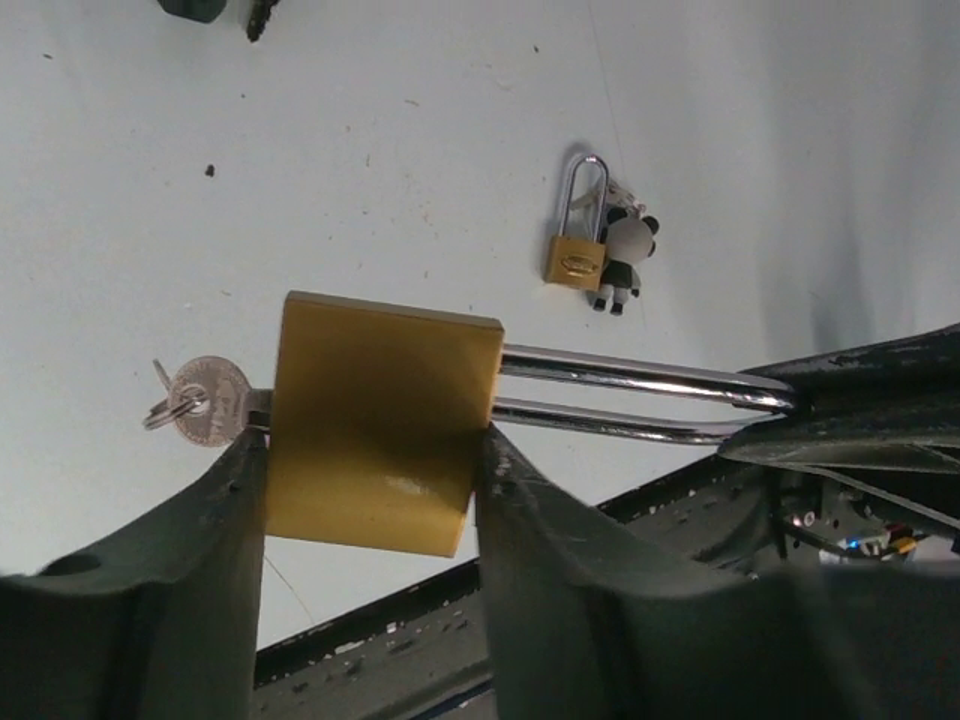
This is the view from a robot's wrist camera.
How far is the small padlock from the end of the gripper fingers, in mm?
238

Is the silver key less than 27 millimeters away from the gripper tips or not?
no

